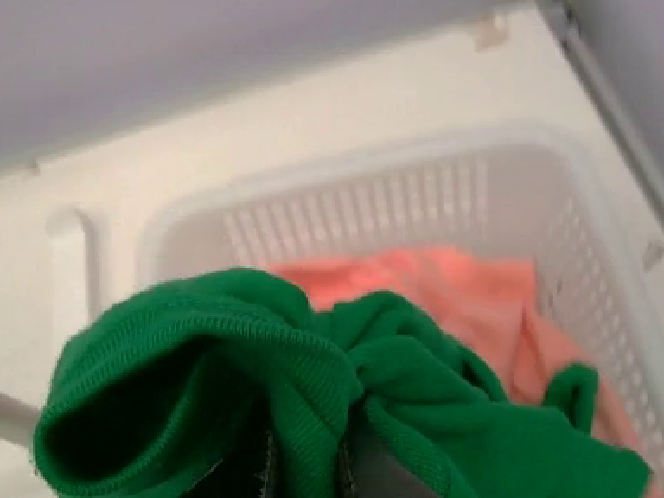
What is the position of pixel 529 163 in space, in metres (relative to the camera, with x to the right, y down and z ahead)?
(0.116, -0.049, 0.405)

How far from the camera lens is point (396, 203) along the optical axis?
0.429 metres

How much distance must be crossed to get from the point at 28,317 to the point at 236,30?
0.286m

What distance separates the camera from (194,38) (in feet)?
1.886

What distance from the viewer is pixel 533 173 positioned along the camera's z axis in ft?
1.337

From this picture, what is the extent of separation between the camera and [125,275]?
517mm

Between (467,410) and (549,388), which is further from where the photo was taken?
(549,388)

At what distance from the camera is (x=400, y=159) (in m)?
0.411

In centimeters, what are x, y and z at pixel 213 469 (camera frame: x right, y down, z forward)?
(-1.7, 3.2, 9.7)

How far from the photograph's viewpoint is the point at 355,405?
0.125 meters

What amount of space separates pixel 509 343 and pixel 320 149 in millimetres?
237

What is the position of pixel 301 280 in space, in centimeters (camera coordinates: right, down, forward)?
(-1.8, 2.0, 40.6)

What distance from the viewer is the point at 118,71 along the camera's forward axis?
0.580 meters

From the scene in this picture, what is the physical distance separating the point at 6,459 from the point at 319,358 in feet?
1.425

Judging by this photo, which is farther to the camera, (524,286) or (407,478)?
(524,286)

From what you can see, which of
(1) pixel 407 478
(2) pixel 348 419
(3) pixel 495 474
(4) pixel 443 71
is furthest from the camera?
(4) pixel 443 71

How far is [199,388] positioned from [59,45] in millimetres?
503

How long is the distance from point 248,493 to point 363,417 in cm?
3.8

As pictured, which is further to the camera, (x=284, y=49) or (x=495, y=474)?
(x=284, y=49)

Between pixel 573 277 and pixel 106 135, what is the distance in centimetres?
40.3

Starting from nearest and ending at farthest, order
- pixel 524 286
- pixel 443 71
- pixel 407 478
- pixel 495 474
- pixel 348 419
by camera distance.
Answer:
pixel 407 478 < pixel 348 419 < pixel 495 474 < pixel 524 286 < pixel 443 71

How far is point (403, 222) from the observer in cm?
43.6

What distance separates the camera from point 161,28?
558 millimetres
